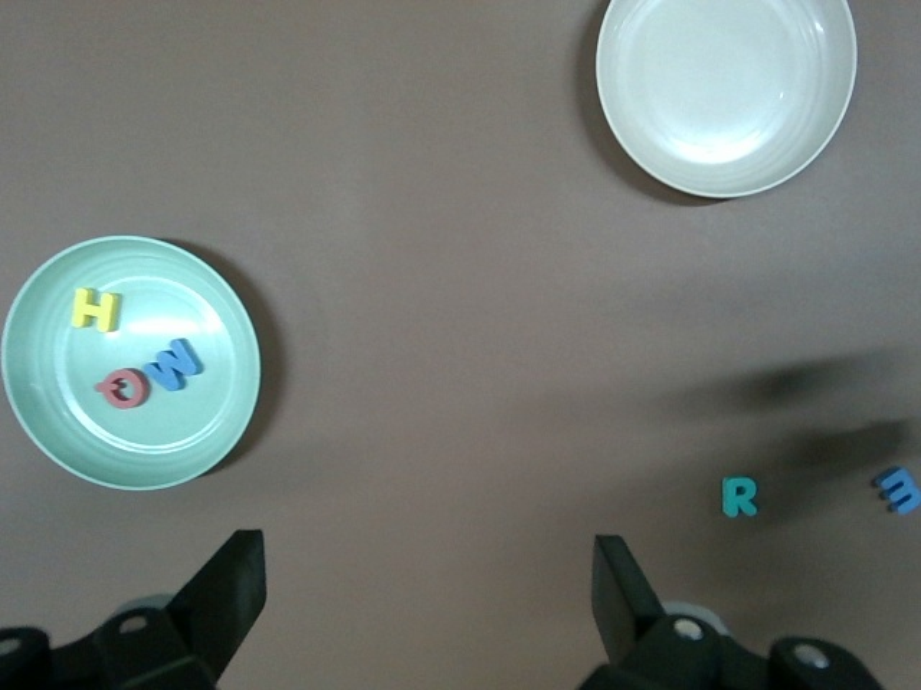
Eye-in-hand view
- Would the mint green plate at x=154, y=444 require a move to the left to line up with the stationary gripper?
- no
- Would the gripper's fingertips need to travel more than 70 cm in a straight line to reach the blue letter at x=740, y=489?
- no
